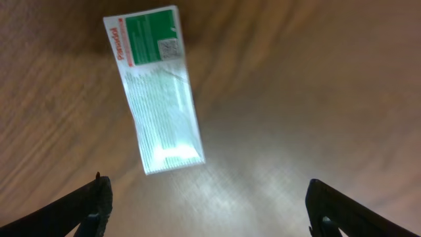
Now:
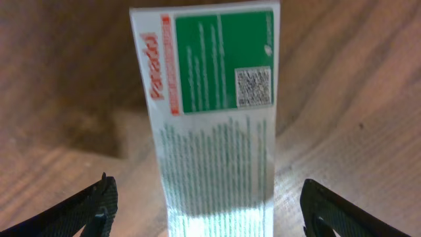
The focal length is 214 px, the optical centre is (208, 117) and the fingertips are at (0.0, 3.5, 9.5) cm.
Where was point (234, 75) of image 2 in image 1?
[157, 43]
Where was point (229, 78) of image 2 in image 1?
[155, 45]
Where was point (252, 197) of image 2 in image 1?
[180, 110]
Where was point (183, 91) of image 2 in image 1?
[133, 53]
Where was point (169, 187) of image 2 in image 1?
[133, 108]
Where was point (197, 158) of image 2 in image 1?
[145, 89]
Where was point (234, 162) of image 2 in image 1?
[165, 89]
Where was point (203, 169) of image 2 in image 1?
[149, 95]
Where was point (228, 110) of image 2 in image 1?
[158, 61]
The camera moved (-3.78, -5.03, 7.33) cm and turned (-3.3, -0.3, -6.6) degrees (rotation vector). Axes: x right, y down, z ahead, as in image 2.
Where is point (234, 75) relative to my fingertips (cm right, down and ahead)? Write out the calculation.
Same point in image 1: (157, 43)
Lens distortion: small
Without the rotation = (157, 43) rotated by (3.3, 0.3, 6.6) degrees = (167, 24)
Disparity in x = 167 - 234 = -67 px
Pixels from centre = 167 - 208 = -41 px
Depth = (focal length * move right - pixels from centre * move ahead) / disparity = (214 * (-3.78) - (-41) * 7.33) / (-67) = (-808.92 - (-300.53)) / (-67) = -508.39 / (-67) = 7.6 cm
Right of the camera = (x - centre x) * depth / focal length = (234 - 208) * 7.6 / 214 = 0.9 cm
Down from the camera = (y - centre y) * depth / focal length = (75 - 117) * 7.6 / 214 = -1.5 cm
Offset = (right, down, depth) - fingertips = (0.9, -1.5, 7.6) - (0.0, 3.5, 9.5) = (0.9, -5.0, -1.9) cm
If I closed now, would that point be between the fingertips? no
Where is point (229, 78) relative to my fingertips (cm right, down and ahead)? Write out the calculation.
Same point in image 1: (155, 45)
Lens distortion: small
Without the rotation = (155, 45) rotated by (3.3, 0.3, 6.6) degrees = (165, 25)
Disparity in x = 165 - 229 = -64 px
Pixels from centre = 165 - 208 = -43 px
Depth = (focal length * move right - pixels from centre * move ahead) / disparity = (214 * (-3.78) - (-43) * 7.33) / (-64) = (-808.92 - (-315.19)) / (-64) = -493.73 / (-64) = 7.7 cm
Right of the camera = (x - centre x) * depth / focal length = (229 - 208) * 7.7 / 214 = 0.8 cm
Down from the camera = (y - centre y) * depth / focal length = (78 - 117) * 7.7 / 214 = -1.4 cm
Offset = (right, down, depth) - fingertips = (0.8, -1.4, 7.7) - (0.0, 3.5, 9.5) = (0.8, -4.9, -1.8) cm
If I closed now, would that point be between the fingertips? no
